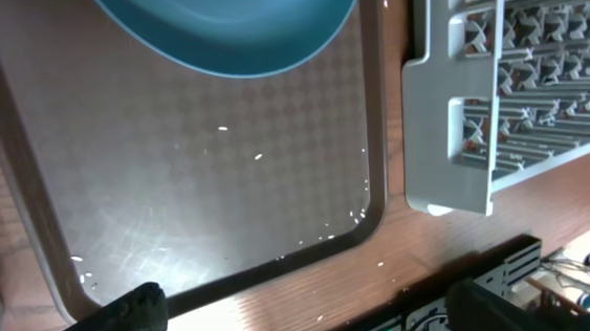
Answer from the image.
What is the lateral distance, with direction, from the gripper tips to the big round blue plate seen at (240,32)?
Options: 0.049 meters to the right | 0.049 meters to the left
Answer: 0.049 meters to the left
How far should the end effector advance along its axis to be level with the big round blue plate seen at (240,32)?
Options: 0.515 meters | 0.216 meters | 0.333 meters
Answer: 0.216 meters
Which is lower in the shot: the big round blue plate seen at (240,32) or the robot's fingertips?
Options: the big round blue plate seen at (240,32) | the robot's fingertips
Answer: the robot's fingertips
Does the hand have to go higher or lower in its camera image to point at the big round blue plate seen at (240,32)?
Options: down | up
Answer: up
